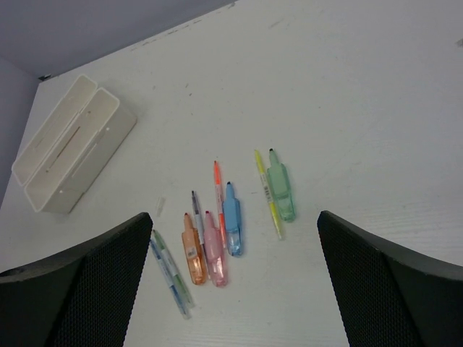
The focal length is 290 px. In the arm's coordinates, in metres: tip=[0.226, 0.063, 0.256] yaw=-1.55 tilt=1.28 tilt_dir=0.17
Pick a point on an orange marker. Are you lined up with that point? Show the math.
Orange marker: pixel (193, 249)
Where the gripper would land if lowered straight down: (324, 256)
Gap right in the picture: about -0.188 m
Gap up in the picture: about 0.017 m
Picture right, in the arm's axes = (cos(yaw), sin(yaw)) = (cos(-1.55), sin(-1.55)) = (0.021, -1.000)
Picture up, in the arm's axes = (-sin(yaw), cos(yaw)) = (1.000, 0.021)
Move = gap right * picture right + gap up * picture up = -0.188 * (0.021, -1.000) + 0.017 * (1.000, 0.021) = (0.013, 0.188) m
Target = tip + move = (0.226, 0.063) + (0.013, 0.188) = (0.239, 0.251) m
Distance to move = sqrt(0.013^2 + 0.188^2) = 0.188 m
Lined up (within 0.02 m)? 0.188 >= 0.02, so no
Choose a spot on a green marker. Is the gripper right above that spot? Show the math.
Green marker: pixel (280, 186)
Where the gripper would land if lowered straight down: (324, 256)
Gap right in the picture: about -0.050 m
Gap up in the picture: about 0.097 m
Picture right, in the arm's axes = (cos(yaw), sin(yaw)) = (cos(-1.55), sin(-1.55)) = (0.021, -1.000)
Picture up, in the arm's axes = (-sin(yaw), cos(yaw)) = (1.000, 0.021)
Move = gap right * picture right + gap up * picture up = -0.050 * (0.021, -1.000) + 0.097 * (1.000, 0.021) = (0.096, 0.052) m
Target = tip + move = (0.226, 0.063) + (0.096, 0.052) = (0.322, 0.115) m
Distance to move = sqrt(0.096^2 + 0.052^2) = 0.109 m
Lined up (within 0.02 m)? 0.109 >= 0.02, so no
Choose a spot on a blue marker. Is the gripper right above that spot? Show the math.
Blue marker: pixel (231, 219)
Where the gripper would land if lowered straight down: (324, 256)
Gap right in the picture: about -0.125 m
Gap up in the picture: about 0.058 m
Picture right, in the arm's axes = (cos(yaw), sin(yaw)) = (cos(-1.55), sin(-1.55)) = (0.021, -1.000)
Picture up, in the arm's axes = (-sin(yaw), cos(yaw)) = (1.000, 0.021)
Move = gap right * picture right + gap up * picture up = -0.125 * (0.021, -1.000) + 0.058 * (1.000, 0.021) = (0.055, 0.126) m
Target = tip + move = (0.226, 0.063) + (0.055, 0.126) = (0.281, 0.189) m
Distance to move = sqrt(0.055^2 + 0.126^2) = 0.137 m
Lined up (within 0.02 m)? 0.137 >= 0.02, so no
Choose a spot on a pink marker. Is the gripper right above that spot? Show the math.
Pink marker: pixel (215, 250)
Where the gripper would land if lowered straight down: (324, 256)
Gap right in the picture: about -0.151 m
Gap up in the picture: about 0.014 m
Picture right, in the arm's axes = (cos(yaw), sin(yaw)) = (cos(-1.55), sin(-1.55)) = (0.021, -1.000)
Picture up, in the arm's axes = (-sin(yaw), cos(yaw)) = (1.000, 0.021)
Move = gap right * picture right + gap up * picture up = -0.151 * (0.021, -1.000) + 0.014 * (1.000, 0.021) = (0.011, 0.151) m
Target = tip + move = (0.226, 0.063) + (0.011, 0.151) = (0.237, 0.214) m
Distance to move = sqrt(0.011^2 + 0.151^2) = 0.151 m
Lined up (within 0.02 m)? 0.151 >= 0.02, so no
